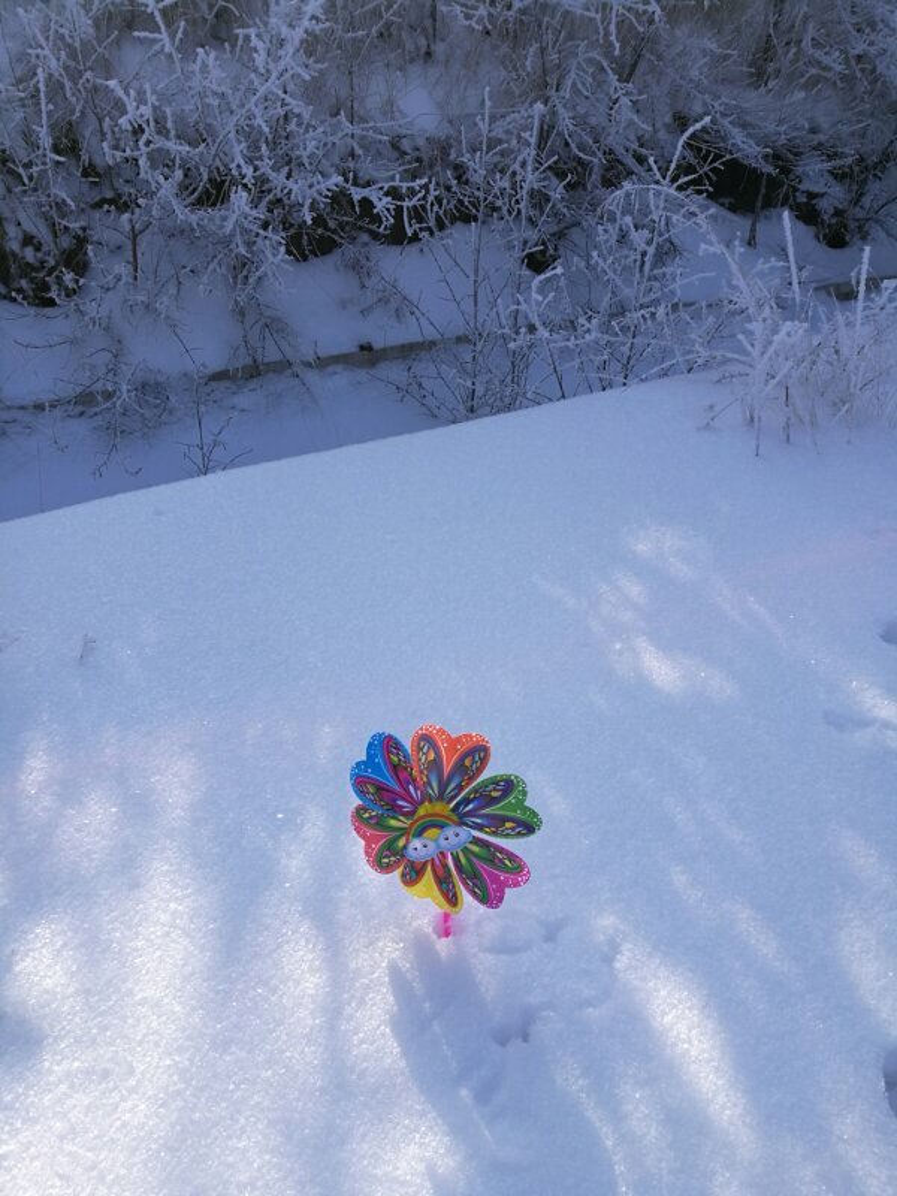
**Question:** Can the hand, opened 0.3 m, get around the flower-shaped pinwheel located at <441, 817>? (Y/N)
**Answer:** Y

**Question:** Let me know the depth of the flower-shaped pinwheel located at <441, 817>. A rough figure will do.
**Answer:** approx. 1.35 m

